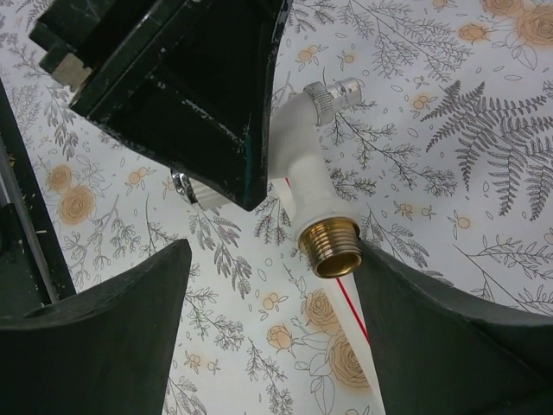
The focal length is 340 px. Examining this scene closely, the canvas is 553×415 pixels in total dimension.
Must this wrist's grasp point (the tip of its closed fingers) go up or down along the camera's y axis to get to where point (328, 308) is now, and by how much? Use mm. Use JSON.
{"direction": "down", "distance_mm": 57}

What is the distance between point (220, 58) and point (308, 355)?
21.1cm

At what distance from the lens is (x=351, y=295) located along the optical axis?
240 mm

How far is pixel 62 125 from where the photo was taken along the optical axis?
364mm

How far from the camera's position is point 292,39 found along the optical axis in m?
0.333

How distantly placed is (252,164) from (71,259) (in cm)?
25.4

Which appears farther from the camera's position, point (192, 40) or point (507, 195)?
point (507, 195)

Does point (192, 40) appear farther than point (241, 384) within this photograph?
No

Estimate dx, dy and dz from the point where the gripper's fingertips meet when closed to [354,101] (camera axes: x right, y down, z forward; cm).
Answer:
(4.7, -7.8, 4.1)

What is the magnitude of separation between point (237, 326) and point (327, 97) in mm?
182

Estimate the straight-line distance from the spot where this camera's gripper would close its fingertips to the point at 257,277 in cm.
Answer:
12.7

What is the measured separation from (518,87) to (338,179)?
0.162m

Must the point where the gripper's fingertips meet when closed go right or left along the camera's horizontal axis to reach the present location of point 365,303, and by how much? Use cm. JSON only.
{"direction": "right", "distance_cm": 3.7}

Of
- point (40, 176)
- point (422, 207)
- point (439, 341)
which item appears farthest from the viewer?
point (40, 176)

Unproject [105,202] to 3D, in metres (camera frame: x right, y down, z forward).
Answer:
(-0.162, -0.006, 0.322)

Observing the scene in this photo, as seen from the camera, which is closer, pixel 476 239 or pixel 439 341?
pixel 439 341

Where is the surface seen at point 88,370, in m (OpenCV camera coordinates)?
(-0.038, 0.033, 0.069)

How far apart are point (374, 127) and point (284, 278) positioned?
0.484 ft

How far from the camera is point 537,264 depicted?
232 mm

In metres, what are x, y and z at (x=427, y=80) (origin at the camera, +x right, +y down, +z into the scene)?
(0.131, -0.110, 0.289)

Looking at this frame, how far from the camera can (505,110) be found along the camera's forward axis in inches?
10.55

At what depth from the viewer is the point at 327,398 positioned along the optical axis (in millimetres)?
235

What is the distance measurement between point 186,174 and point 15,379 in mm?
89

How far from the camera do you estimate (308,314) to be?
10.01 inches

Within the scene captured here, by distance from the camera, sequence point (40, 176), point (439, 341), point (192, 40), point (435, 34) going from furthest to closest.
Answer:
1. point (40, 176)
2. point (435, 34)
3. point (192, 40)
4. point (439, 341)

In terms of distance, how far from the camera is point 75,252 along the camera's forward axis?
314mm

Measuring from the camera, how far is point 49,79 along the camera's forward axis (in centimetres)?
39.0
